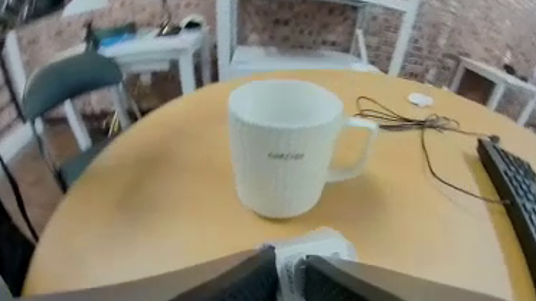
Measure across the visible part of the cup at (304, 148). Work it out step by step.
True size ≈ 10.5 cm
Endpoints: (304, 81), (304, 212)
Size in the image = 212 - 81 = 131 px
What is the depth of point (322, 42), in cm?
157.2
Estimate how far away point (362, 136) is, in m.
0.301
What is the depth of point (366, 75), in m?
0.571
